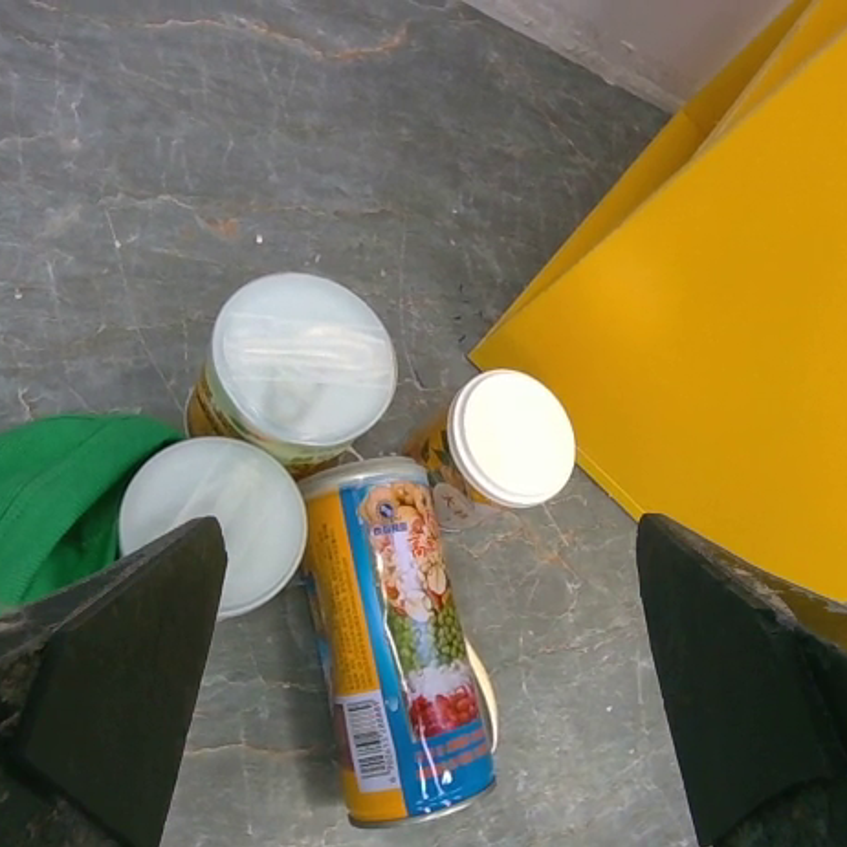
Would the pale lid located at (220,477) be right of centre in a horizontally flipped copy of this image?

Yes.

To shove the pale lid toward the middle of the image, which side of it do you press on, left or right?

Left.

